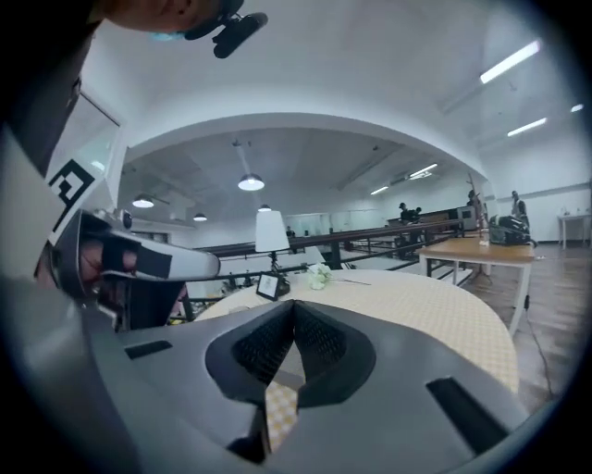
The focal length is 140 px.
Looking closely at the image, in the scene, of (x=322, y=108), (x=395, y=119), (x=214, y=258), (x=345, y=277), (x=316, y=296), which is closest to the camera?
(x=214, y=258)

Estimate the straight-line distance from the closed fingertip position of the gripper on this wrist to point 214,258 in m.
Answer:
0.078

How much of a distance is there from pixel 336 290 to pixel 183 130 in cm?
174.3

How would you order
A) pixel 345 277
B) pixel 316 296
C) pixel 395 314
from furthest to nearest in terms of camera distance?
pixel 345 277
pixel 316 296
pixel 395 314

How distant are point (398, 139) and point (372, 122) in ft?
1.774

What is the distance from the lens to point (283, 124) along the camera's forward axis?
45.64 inches

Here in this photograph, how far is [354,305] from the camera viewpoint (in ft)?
1.386

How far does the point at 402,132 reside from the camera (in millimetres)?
1225

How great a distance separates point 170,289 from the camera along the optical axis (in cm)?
10.3

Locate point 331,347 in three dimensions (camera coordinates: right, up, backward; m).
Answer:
(0.021, -0.067, -0.068)

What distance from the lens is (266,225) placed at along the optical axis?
0.583 meters

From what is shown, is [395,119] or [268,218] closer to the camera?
[268,218]

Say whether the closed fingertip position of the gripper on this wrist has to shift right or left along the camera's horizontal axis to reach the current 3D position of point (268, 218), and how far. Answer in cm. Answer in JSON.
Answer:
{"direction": "left", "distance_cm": 10.7}

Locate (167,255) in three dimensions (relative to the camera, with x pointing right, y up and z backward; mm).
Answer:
(-100, -17, -87)

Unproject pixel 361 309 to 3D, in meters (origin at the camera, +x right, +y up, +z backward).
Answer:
(0.205, -0.236, -0.386)

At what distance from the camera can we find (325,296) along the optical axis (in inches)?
20.42

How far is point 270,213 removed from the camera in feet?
1.932

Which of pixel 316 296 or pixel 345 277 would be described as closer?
pixel 316 296

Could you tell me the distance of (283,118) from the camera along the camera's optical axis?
3.560 feet

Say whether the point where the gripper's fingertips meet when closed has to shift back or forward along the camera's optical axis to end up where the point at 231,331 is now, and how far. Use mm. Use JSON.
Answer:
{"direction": "back", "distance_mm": 45}

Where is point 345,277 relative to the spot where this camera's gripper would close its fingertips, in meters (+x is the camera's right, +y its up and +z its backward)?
(0.270, -0.173, -0.595)

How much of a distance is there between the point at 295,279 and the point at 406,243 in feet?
11.346

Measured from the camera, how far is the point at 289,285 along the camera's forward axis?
62.9 centimetres

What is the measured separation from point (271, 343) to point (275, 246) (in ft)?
1.622

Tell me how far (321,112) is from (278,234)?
4.229ft

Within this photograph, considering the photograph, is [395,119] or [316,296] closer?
[316,296]

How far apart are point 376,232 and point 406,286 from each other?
0.763 metres
